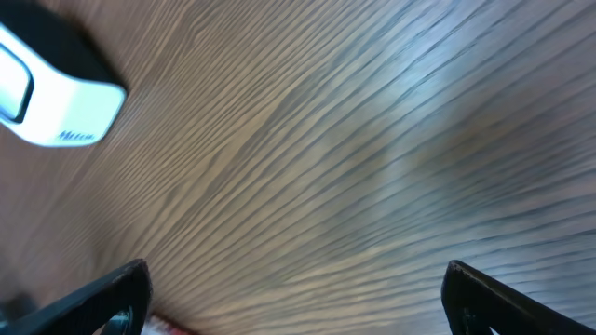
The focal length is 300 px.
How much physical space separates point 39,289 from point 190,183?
450 millimetres

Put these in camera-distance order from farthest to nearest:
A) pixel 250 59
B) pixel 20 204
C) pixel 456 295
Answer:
1. pixel 20 204
2. pixel 250 59
3. pixel 456 295

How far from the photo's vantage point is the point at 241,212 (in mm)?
251

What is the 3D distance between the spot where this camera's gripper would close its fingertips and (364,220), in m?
0.117

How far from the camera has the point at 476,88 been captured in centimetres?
15.6

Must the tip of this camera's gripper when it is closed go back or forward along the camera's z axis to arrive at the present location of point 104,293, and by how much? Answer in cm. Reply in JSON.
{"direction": "back", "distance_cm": 2.2}

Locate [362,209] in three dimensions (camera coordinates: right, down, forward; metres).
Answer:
(0.045, 0.029, 0.201)

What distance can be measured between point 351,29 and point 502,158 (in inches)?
4.33

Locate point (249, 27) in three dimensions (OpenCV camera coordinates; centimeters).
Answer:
(-3.2, -9.6, 20.9)

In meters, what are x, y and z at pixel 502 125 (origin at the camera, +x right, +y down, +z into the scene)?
(0.107, -0.021, 0.154)

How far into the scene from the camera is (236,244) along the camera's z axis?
0.863ft

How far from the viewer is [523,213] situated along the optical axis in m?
0.159

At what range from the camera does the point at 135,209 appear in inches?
12.66

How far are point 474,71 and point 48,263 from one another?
599 millimetres

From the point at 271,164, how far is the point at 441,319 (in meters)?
0.154

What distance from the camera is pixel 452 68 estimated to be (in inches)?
6.26

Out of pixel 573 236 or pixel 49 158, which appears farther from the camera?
pixel 49 158

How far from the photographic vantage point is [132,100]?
0.283m

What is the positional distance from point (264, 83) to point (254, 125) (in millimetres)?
32

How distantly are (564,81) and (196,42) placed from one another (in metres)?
0.229

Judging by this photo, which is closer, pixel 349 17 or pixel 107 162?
pixel 349 17

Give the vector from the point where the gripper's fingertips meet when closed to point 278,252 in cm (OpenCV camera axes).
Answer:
(-1.3, 3.5, 14.9)

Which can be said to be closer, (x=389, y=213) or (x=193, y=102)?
(x=389, y=213)

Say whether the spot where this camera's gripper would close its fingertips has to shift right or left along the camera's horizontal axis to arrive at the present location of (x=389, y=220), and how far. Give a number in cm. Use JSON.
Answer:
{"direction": "right", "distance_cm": 6.1}

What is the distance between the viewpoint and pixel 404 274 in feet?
0.649

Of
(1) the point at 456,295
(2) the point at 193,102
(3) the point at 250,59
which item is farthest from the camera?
(2) the point at 193,102

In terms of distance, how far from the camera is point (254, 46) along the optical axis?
0.210 metres
